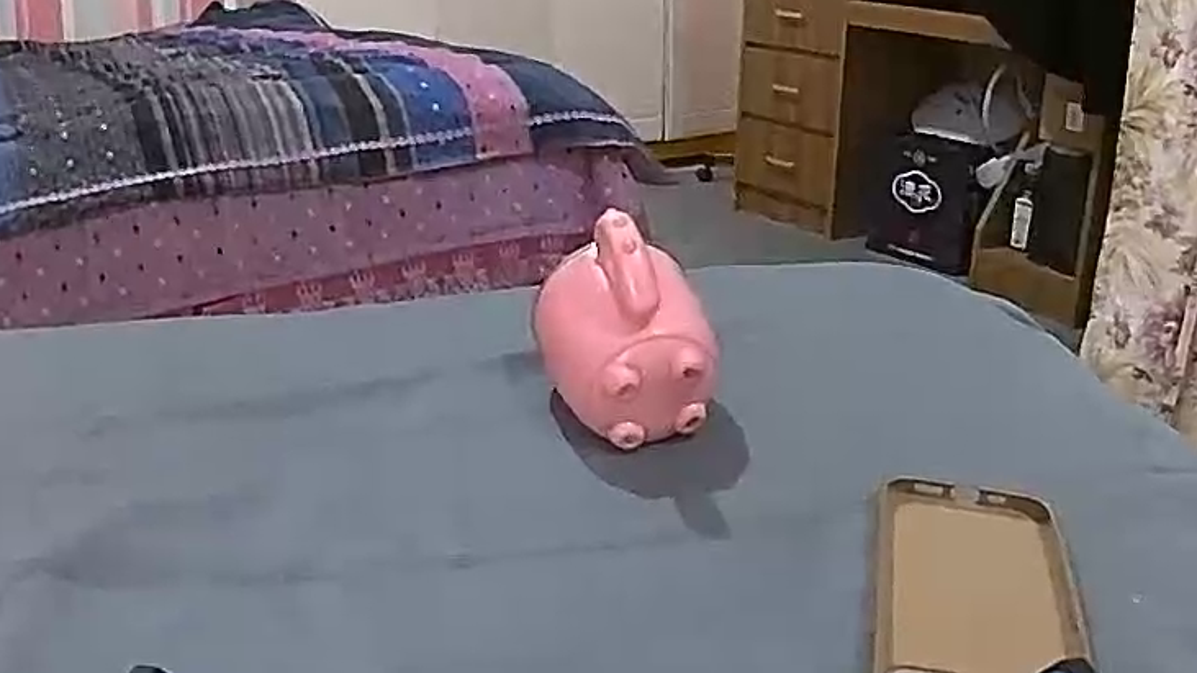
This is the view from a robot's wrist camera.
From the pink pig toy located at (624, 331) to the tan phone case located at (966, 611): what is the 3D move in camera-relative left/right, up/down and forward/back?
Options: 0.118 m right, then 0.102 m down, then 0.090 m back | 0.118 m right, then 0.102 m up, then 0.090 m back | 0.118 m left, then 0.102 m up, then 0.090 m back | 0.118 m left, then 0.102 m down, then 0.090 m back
0.118 m right, then 0.102 m down, then 0.090 m back
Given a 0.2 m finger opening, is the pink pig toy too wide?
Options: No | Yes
No
